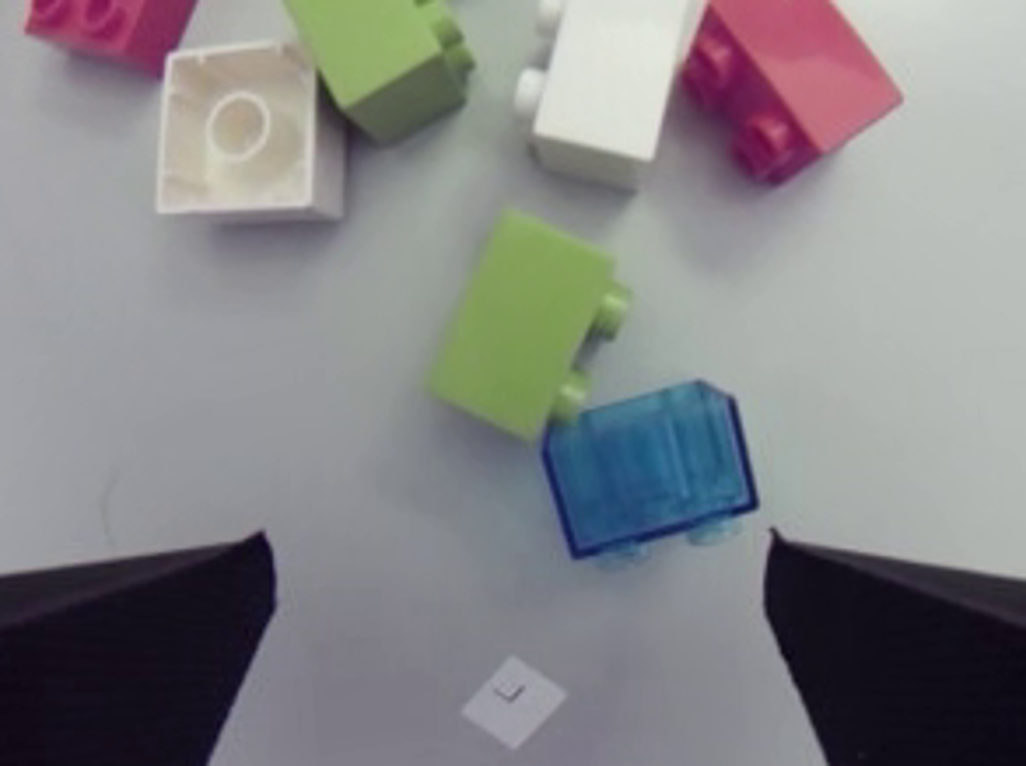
If you packed items into a bag while scanning the picture left to right, would the small green duplo brick @ <544, 295> go in after the lime brick @ <376, 26>?
Answer:
Yes.
After rotating the frame by 180°, which direction from the lime brick @ <376, 26>, right or left, would you look to find the translucent blue brick @ <646, 463>?
Answer:
Left.
If this photo were flipped upside down, would the small green duplo brick @ <544, 295> appear above the lime brick @ <376, 26>?
Answer:
Yes.
If you crop this photo from the top edge downward, is the translucent blue brick @ <646, 463> the last of the two to be cut away, compared with the small green duplo brick @ <544, 295>?
Answer:
Yes.
